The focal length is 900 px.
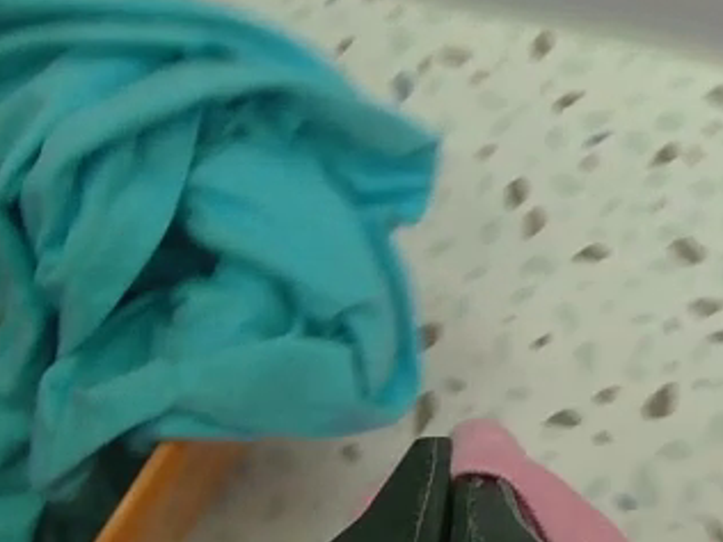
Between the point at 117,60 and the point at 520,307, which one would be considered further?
the point at 520,307

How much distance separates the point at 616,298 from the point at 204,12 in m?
0.296

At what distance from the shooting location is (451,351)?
506mm

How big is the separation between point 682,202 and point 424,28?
20.8 centimetres

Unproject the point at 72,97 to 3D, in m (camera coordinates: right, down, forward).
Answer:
(-0.099, -0.060, 0.333)

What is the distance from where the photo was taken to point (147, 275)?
0.347 meters

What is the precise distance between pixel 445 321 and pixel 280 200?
20.5 cm

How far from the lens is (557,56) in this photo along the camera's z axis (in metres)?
0.599

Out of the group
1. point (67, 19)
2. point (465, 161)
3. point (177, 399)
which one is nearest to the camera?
point (177, 399)

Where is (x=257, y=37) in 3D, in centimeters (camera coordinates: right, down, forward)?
(-3.6, -8.4, 33.6)

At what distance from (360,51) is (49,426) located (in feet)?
1.148

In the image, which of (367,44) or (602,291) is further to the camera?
(367,44)

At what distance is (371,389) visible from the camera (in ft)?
1.100

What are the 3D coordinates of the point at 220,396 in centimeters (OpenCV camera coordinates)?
(-4.6, 4.2, 30.4)

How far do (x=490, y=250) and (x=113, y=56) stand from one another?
0.262m

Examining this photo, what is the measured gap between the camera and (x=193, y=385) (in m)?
0.304

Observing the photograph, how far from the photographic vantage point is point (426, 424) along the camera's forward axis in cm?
48.7

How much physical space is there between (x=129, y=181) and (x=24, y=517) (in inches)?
7.11

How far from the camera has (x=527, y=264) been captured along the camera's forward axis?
53.0cm

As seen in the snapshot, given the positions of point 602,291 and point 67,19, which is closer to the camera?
point 67,19

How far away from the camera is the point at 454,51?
599 mm

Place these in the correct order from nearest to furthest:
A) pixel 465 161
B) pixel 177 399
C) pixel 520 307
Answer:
1. pixel 177 399
2. pixel 520 307
3. pixel 465 161

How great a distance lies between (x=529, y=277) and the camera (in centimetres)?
52.6
